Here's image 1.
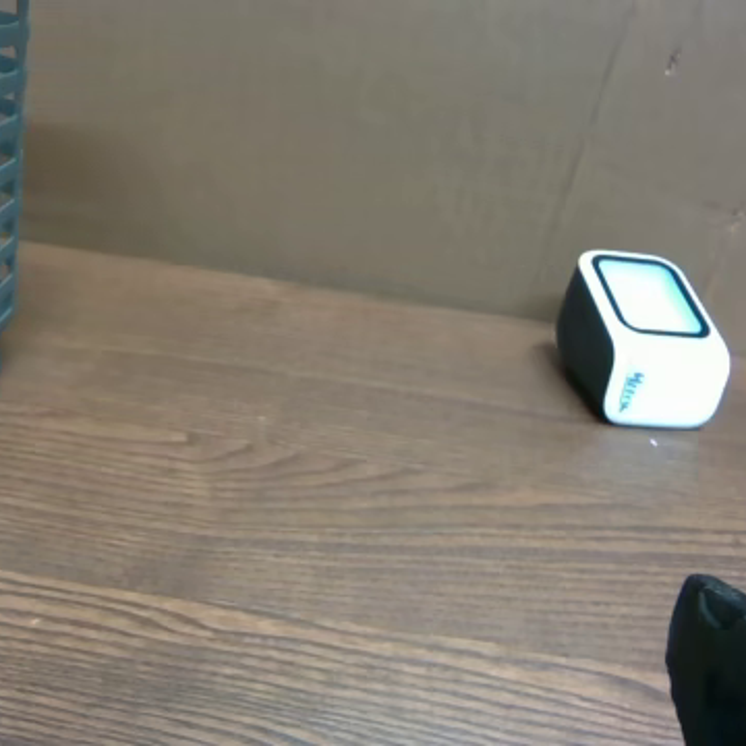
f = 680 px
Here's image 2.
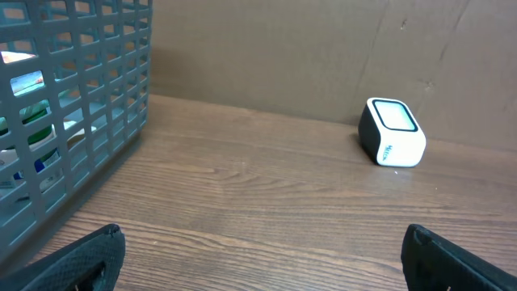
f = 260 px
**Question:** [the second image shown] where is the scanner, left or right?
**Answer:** Right.

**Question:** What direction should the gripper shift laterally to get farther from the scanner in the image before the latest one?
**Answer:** Left.

